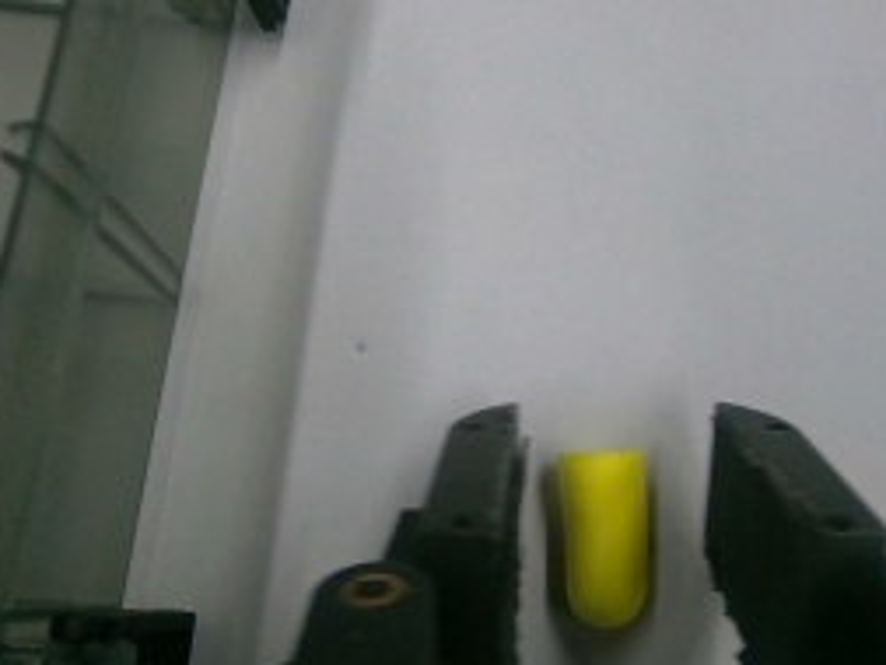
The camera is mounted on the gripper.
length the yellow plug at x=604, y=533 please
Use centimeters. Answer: 2.5 cm, roughly.
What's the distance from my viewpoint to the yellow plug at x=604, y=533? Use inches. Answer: It's roughly 4.1 in from the lens.
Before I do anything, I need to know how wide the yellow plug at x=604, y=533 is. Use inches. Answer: Approximately 0.4 in.
